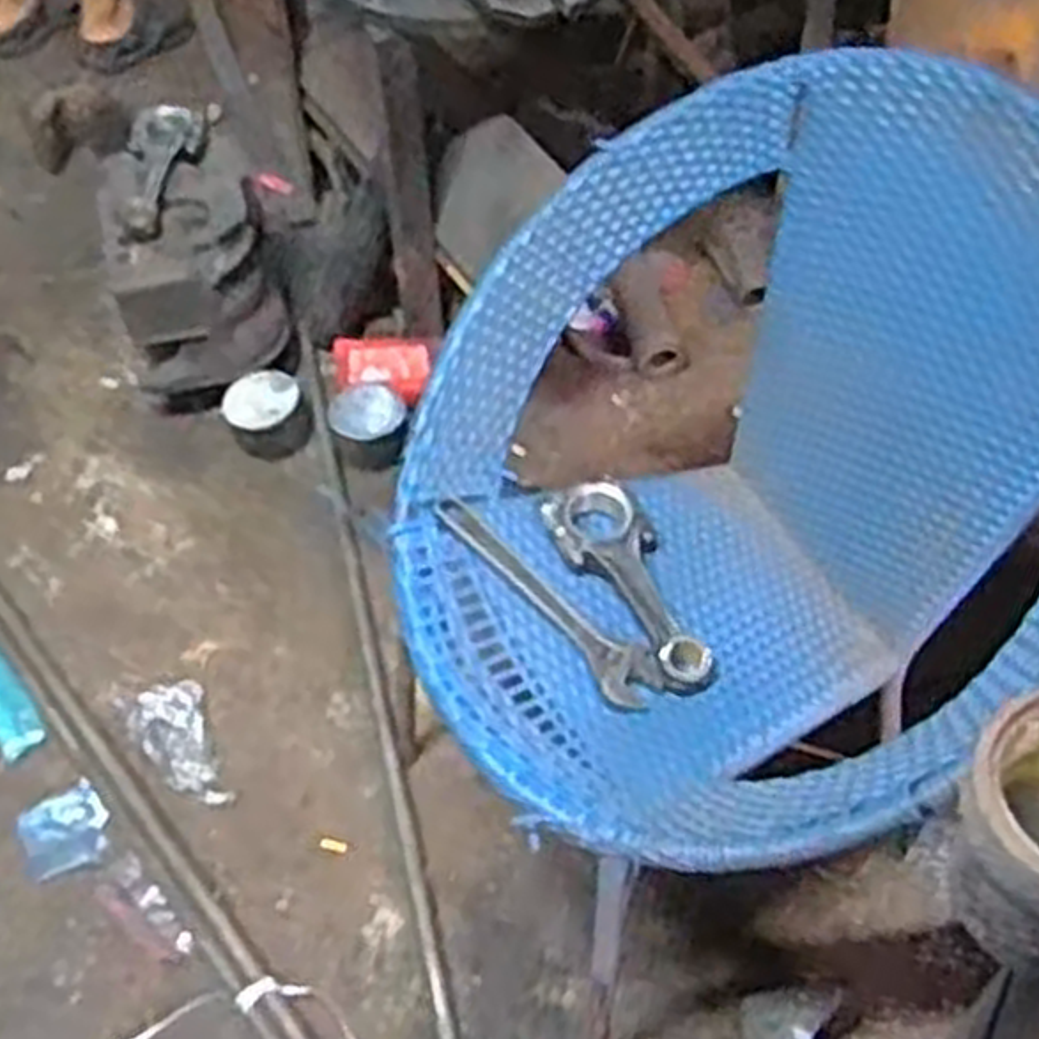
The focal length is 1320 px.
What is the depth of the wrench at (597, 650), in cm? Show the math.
Edge pixels: (452, 500), (644, 709)
Actual size parallel to the image plane ≈ 28.3 cm
Size in pixels = √((644 − 452)² + (709 − 500)²) = 284 px
Distance from the camera = focal length × actual size / size in pixels = 1320 × 28.3 / 284 = 131.5 cm
